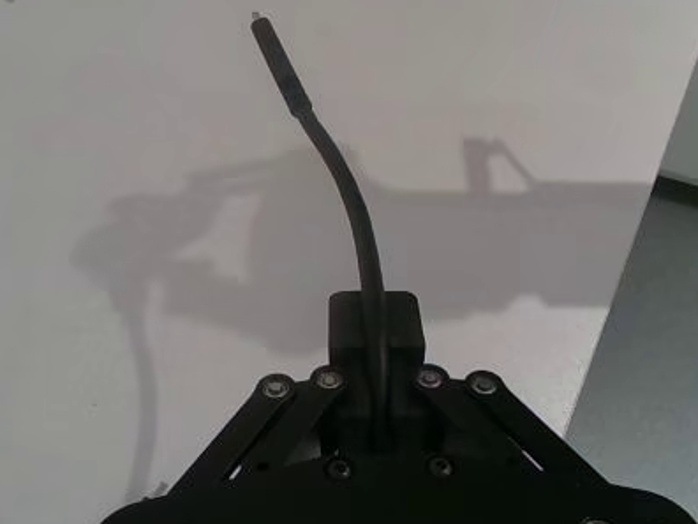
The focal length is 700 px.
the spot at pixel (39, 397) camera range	281 mm
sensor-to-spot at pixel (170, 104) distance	355 mm
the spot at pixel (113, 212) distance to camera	321 mm
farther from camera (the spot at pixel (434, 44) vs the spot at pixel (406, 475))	the spot at pixel (434, 44)
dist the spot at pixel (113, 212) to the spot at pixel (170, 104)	69 mm
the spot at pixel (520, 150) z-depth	343 mm
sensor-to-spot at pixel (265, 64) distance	372 mm
